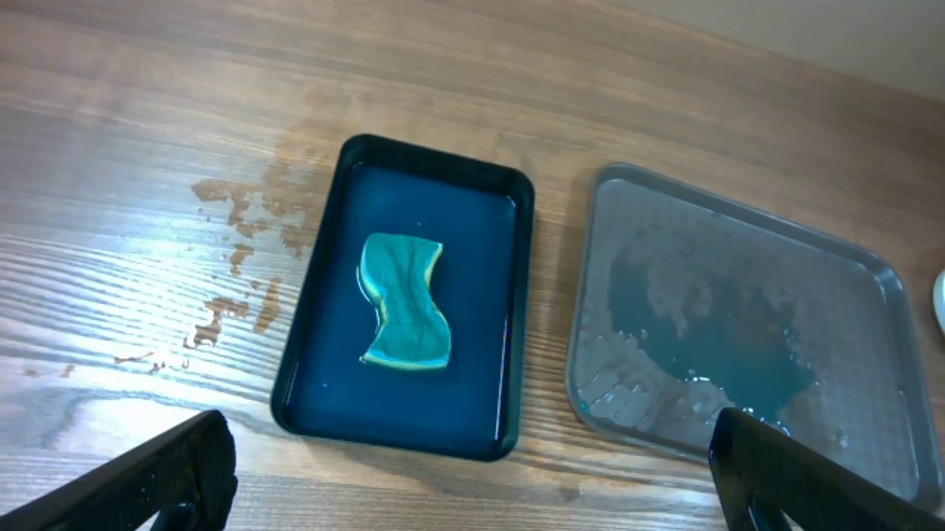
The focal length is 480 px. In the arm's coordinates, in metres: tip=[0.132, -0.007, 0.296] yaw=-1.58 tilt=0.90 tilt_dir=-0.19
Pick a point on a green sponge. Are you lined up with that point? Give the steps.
Green sponge: pixel (411, 345)
Spot straight below the gripper: (383, 469)
Offset right in the image ≈ 0.012 m
Offset up in the image ≈ 0.091 m
Image right, in the arm's axes = (cos(yaw), sin(yaw)) = (cos(-1.58), sin(-1.58)) = (-0.009, -1.000)
Image up, in the arm's axes = (-sin(yaw), cos(yaw)) = (1.000, -0.009)
Move = offset right · image right + offset up · image up = 0.012 · (-0.009, -1.000) + 0.091 · (1.000, -0.009) = (0.091, -0.013) m
Goal = tip + move = (0.132, -0.007) + (0.091, -0.013) = (0.223, -0.020) m
Distance to move = √(0.091² + (-0.013)²) = 0.092 m
Lined up (within 0.02 m)? 0.092 ≥ 0.02, so no
